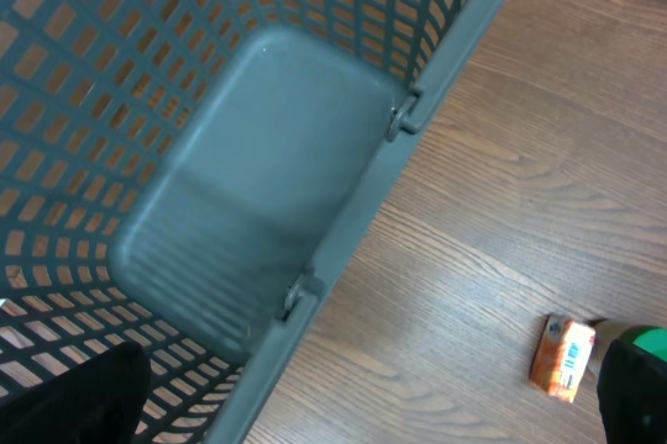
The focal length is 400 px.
Operator: Relative to the hand, does the basket at column 194, row 128 fall on the left or right?
Robot: left
Operator: Under 200 mm from my fingertips to the green round cap at column 661, row 341? Return a boolean.
Robot: false
Operator: Along the approach direction, how far must the gripper still advance to reach the basket at column 194, row 128? Give it in mm.
Robot: 400
